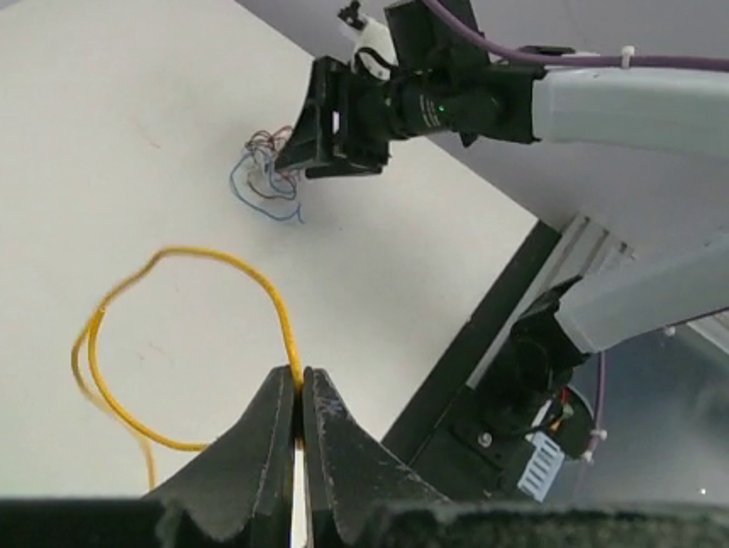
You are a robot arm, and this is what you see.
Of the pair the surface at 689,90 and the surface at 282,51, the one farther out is the surface at 282,51.
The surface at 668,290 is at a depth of 0.53 meters.
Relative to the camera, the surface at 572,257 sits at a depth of 0.89 meters.
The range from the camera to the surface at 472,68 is 0.55 meters.
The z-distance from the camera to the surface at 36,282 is 0.63 meters.
